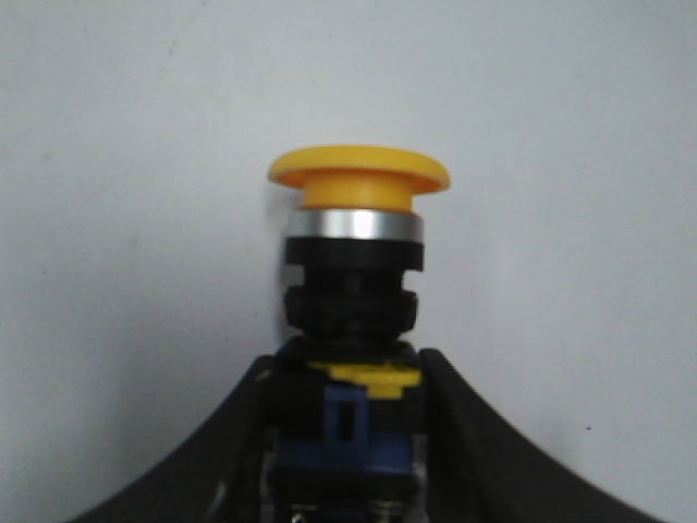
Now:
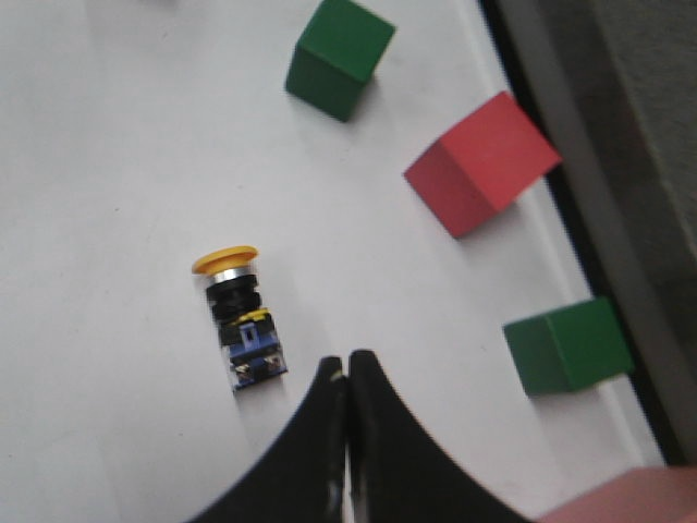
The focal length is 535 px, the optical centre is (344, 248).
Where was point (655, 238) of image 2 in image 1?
out of view
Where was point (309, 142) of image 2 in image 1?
out of view
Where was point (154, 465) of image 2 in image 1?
out of view
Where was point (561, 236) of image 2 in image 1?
out of view
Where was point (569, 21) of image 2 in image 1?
out of view
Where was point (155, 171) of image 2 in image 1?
out of view
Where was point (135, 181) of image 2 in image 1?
out of view
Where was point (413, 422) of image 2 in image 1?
on the gripper
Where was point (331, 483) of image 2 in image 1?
on the gripper
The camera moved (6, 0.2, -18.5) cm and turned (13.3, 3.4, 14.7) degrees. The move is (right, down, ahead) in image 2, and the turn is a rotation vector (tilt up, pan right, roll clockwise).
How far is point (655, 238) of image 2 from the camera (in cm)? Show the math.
In image 1: out of view, so can't triangulate
Depth by eye ~ 31.9 cm
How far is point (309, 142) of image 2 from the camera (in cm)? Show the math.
In image 1: out of view, so can't triangulate
Depth by eye ~ 35.7 cm
